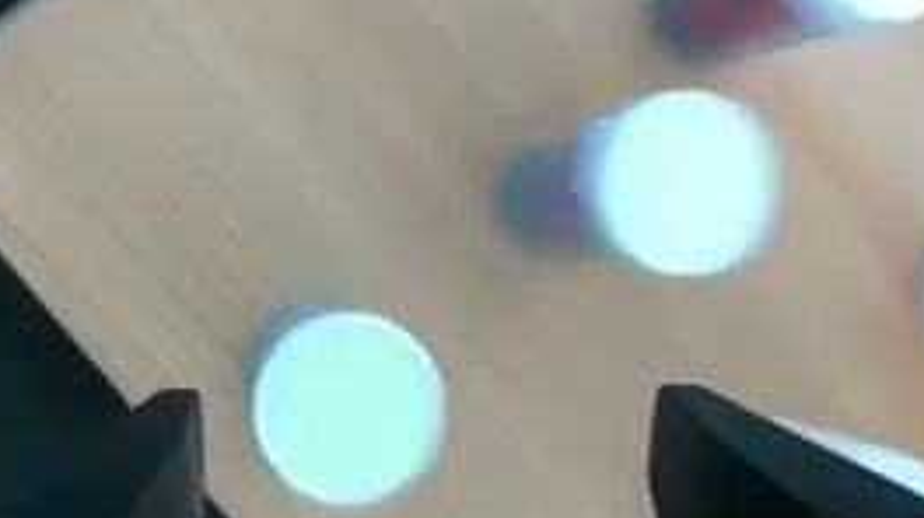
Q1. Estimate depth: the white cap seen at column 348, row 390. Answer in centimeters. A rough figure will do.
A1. about 16 centimeters

